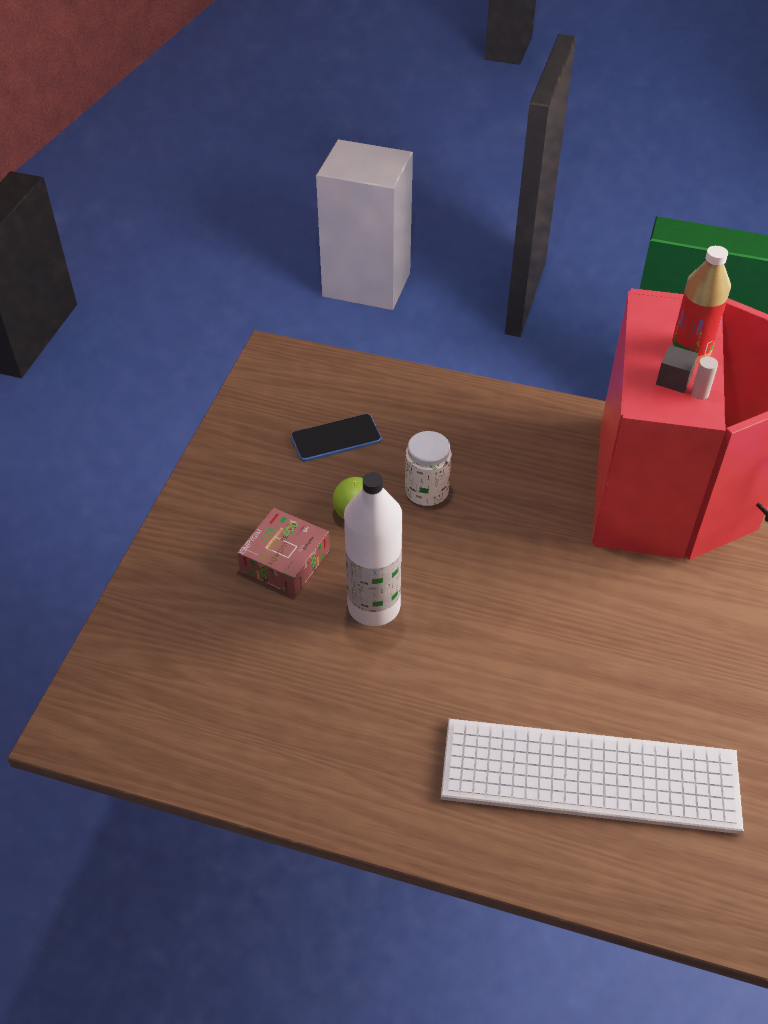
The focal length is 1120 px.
Given 3 feet, is the box seen at (284, 551) nearer the camera than that? Return a boolean. False
Given 3.3 feet, is the keyboard seen at (592, 776) nearer the camera than that? Return a boolean. False
Given 10 feet, is the spot at pixel (630, 429) nearer the camera than that? Return a boolean. True
Given 10 feet, is the bottle seen at (373, 553) nearer the camera than that? Return a boolean. True
Given 10 feet, is the spot at pixel (301, 430) nearer the camera than that? Return a boolean. True
Given 5.2 feet, is the spot at pixel (534, 494) nearer the camera than that? Return a boolean. False
The spot at pixel (629, 252) closer than the spot at pixel (708, 483)? Return a boolean. False
I want to know how far the spot at pixel (217, 60) is from the camera. (Unit: feet) Number only. 15.9
